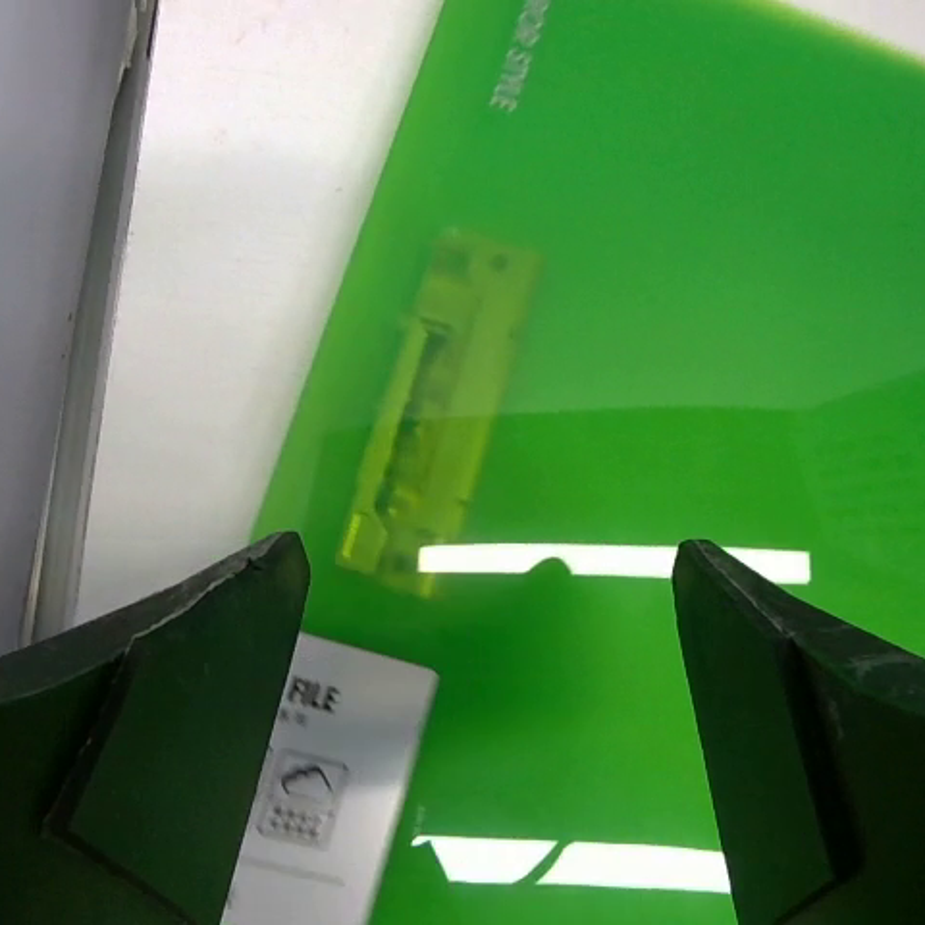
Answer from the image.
If the camera photo were rotated 360 degrees, which side of the folder at (740,290) would the white label at (326,791) appear on: right or left? left
If the white label at (326,791) is nudged a bit to the left in the camera view, does the horizontal gap between it and the folder at (740,290) shrink? no
In top-left-origin pixel coordinates, would checking whether the y of the white label at (326,791) is below the y of the folder at (740,290) numerically return true? no
